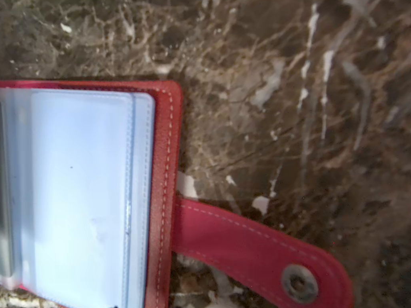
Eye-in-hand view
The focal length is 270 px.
- Tell me how far into the scene the card holder at x=167, y=153 sits, measured from the camera. Measure in cm. Reply in plain English.
- Looking through the camera, the card holder at x=167, y=153 is about 10 cm away.
- Tell me how far into the scene the spot at x=52, y=130 sits, measured from the camera. Measure in cm. Reply in plain English.
- Looking through the camera, the spot at x=52, y=130 is about 10 cm away.
- Tell me how far into the scene the spot at x=353, y=202 sits, measured from the camera. Measure in cm. Reply in plain English.
- Looking through the camera, the spot at x=353, y=202 is about 10 cm away.
- Tell me how far into the scene the spot at x=397, y=152 sits, measured from the camera. Measure in cm. Reply in plain English.
- Looking through the camera, the spot at x=397, y=152 is about 10 cm away.
- Tell me how far into the scene the spot at x=291, y=181 sits, measured from the camera. Measure in cm. Reply in plain English.
- Looking through the camera, the spot at x=291, y=181 is about 10 cm away.
- Tell me how far into the scene the spot at x=46, y=286 sits, measured from the camera. Measure in cm. Reply in plain English.
- Looking through the camera, the spot at x=46, y=286 is about 11 cm away.
- I'd like to know the distance between the spot at x=397, y=152 and the card holder at x=167, y=153. Measure in cm. Reply in plain English.
- From the spot at x=397, y=152 to the card holder at x=167, y=153 it is 7 cm.
